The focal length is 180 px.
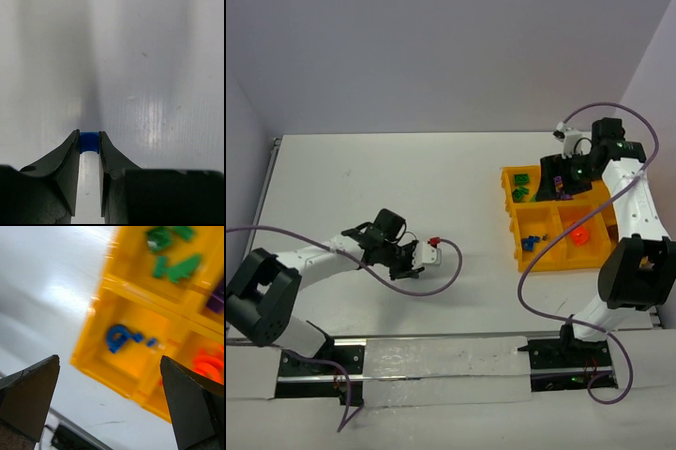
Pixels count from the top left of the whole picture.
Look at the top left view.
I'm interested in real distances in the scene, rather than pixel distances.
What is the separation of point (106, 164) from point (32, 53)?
13.2 cm

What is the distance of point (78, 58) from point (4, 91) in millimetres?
78

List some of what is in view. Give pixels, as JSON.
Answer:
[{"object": "small blue lego", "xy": [89, 143]}]

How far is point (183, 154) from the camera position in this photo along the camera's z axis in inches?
7.06

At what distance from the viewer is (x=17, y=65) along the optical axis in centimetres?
16.4

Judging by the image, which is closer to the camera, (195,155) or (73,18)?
(73,18)

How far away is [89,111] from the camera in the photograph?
17.1 centimetres

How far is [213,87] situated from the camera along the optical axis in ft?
0.557

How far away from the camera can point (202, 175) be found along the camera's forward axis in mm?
36

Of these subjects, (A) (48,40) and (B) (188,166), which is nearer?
(A) (48,40)

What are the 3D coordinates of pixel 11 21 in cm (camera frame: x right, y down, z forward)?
(-9.2, -8.2, 15.7)

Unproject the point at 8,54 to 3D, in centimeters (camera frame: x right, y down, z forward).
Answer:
(-9.6, -5.3, 16.2)

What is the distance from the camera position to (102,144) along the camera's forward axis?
0.365 ft

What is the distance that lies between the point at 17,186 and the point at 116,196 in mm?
17

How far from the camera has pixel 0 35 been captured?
159 mm

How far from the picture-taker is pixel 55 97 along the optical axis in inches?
6.65

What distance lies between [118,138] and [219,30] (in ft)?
0.420
